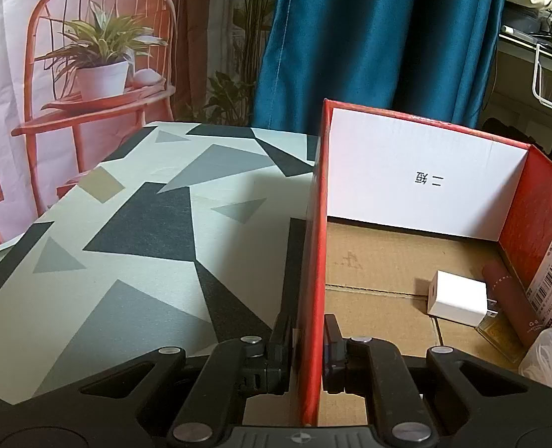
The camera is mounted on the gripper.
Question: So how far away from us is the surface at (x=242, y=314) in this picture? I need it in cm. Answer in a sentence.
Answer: The distance from the camera to the surface at (x=242, y=314) is 28.7cm.

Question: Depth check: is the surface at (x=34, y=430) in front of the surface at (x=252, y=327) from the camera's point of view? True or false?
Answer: True

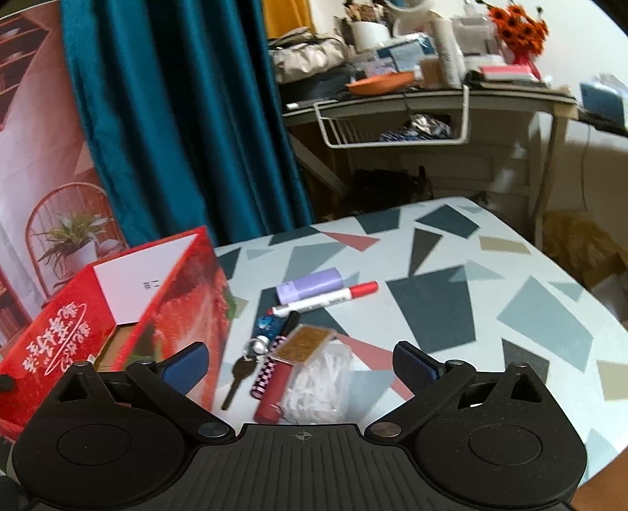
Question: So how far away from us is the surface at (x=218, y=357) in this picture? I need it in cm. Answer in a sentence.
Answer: The distance from the camera to the surface at (x=218, y=357) is 33.6cm.

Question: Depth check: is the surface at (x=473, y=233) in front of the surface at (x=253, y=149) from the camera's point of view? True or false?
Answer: True

